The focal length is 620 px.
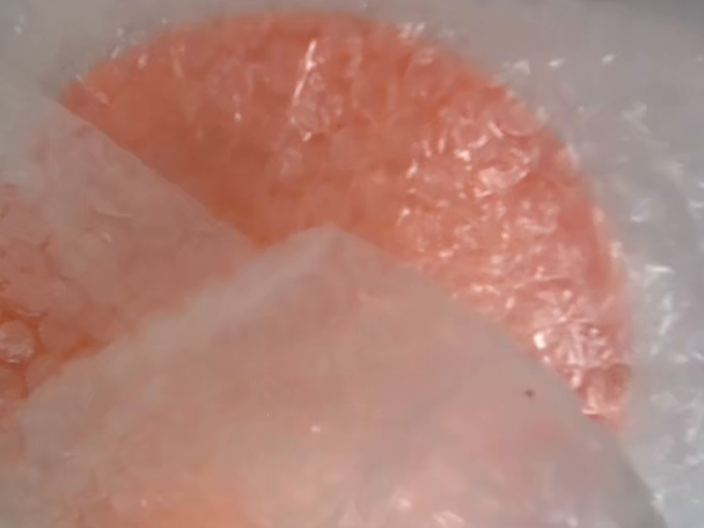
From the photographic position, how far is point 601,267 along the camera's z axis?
13.8 centimetres

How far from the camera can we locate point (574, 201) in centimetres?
13.4

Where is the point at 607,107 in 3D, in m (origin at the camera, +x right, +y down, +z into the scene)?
(0.049, -0.029, 0.138)

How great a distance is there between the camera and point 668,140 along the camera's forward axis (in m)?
0.14

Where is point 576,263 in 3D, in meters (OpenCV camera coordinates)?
(0.043, 0.000, 0.137)

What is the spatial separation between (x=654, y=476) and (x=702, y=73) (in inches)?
3.34

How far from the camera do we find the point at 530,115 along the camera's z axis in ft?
0.43

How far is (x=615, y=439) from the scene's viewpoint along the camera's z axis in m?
0.15

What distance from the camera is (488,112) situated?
13.0 cm

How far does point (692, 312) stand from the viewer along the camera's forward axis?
0.15 meters

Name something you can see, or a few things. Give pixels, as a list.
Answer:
- plate (355, 176)

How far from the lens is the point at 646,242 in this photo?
0.15 metres
